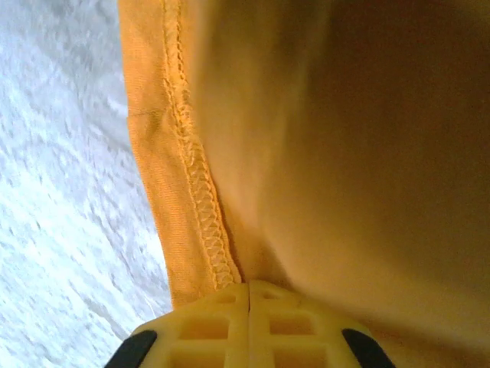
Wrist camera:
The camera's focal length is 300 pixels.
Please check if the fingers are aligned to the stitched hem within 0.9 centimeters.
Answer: No
